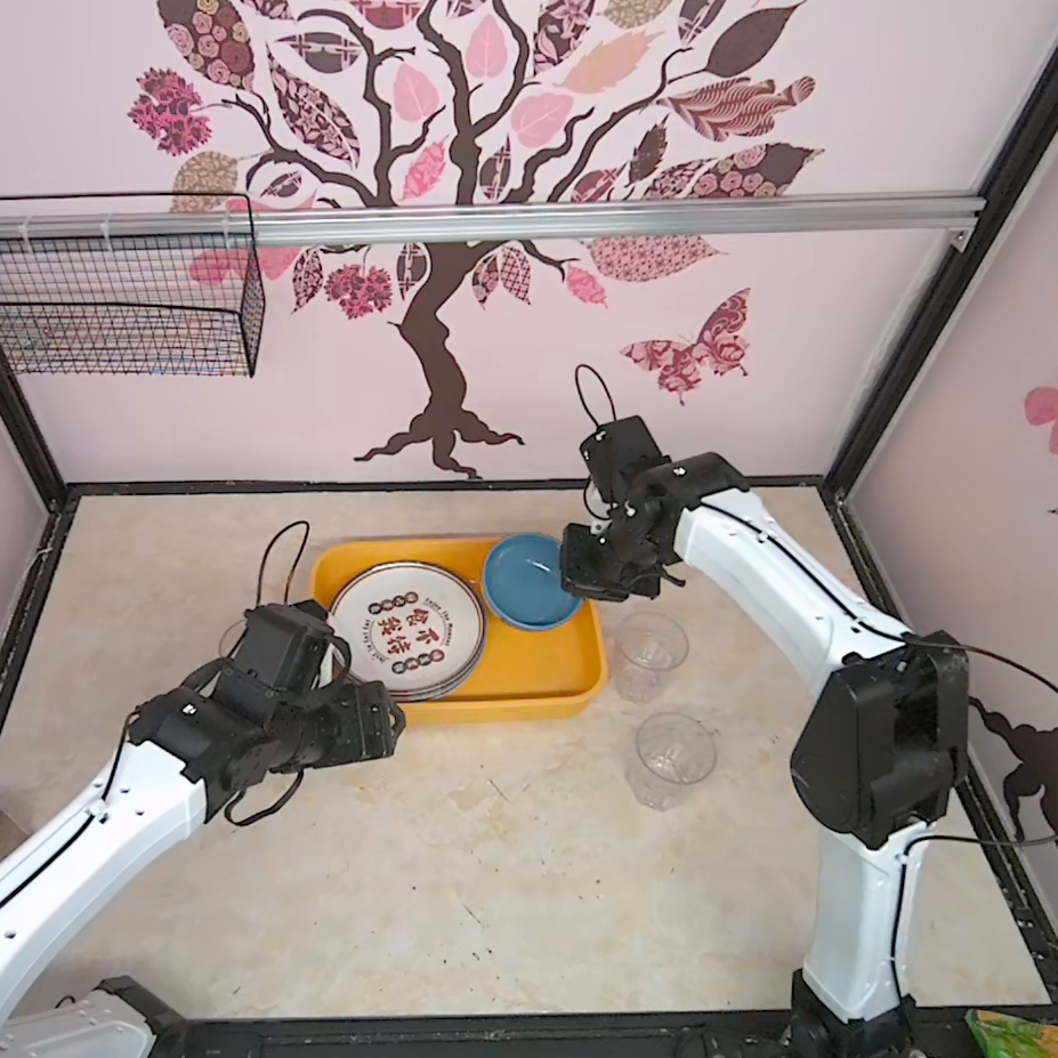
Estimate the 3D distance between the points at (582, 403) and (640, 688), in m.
0.393
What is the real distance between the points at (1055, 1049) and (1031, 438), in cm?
59.3
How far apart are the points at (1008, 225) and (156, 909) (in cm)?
119.1
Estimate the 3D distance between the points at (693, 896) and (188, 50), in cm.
100.2
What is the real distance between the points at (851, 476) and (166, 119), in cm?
104.3
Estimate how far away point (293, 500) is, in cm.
125.2
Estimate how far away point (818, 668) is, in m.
0.550
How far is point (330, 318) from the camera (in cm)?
106.9
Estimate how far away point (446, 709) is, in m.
0.978
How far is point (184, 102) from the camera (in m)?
0.857
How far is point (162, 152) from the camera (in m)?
0.896
